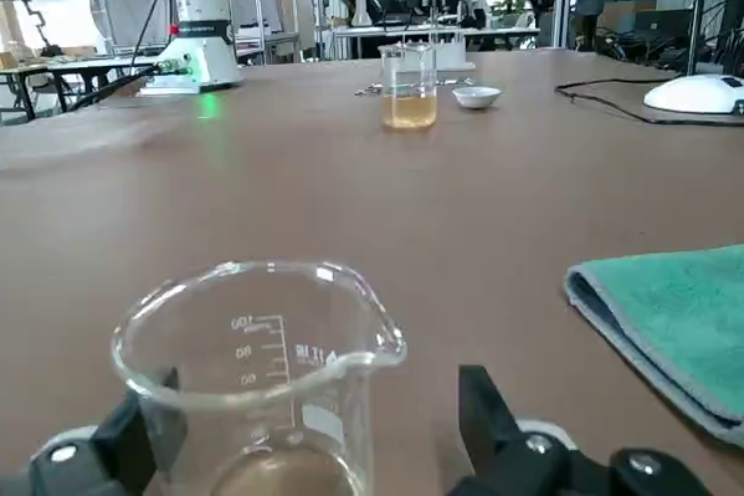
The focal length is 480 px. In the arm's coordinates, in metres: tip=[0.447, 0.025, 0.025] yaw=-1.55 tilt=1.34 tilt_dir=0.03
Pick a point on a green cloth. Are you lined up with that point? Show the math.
Green cloth: at (667, 308)
Where the gripper would land if it went straight down: (327, 437)
Error right in the image ~ 0.144 m
Error up in the image ~ 0.048 m
Image right, in the arm's axes = (cos(yaw), sin(yaw)) = (cos(-1.55), sin(-1.55)) = (0.021, -1.000)
Image up, in the arm's axes = (-sin(yaw), cos(yaw)) = (1.000, 0.021)
Move = error right * image right + error up * image up = 0.144 * (0.021, -1.000) + 0.048 * (1.000, 0.021) = (0.051, -0.143) m
New position = tip + move = (0.447, 0.025) + (0.051, -0.143) = (0.498, -0.118) m
Length of the move = sqrt(0.051**2 + (-0.143)**2) = 0.152 m
Lined up (within 0.02 m)? 0.152 >= 0.02, so no
